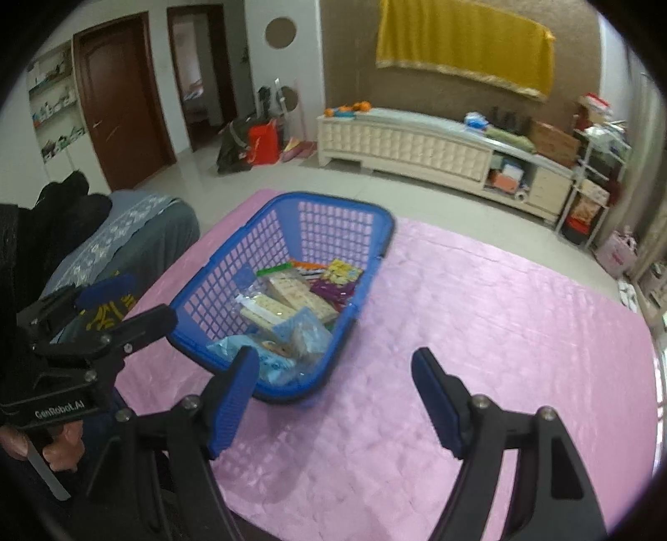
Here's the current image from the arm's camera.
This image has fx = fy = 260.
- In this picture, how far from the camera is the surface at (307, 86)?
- 156.3 centimeters
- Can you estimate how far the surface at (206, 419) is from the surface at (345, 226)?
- 31.2 centimeters
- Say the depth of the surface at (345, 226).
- 35.2 centimeters
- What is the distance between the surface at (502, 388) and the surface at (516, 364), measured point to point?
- 4.7 centimeters
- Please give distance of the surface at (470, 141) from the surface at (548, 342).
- 127.1 centimeters
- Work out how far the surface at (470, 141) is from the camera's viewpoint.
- 115.2 centimeters
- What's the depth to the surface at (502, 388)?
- 25.8 centimeters
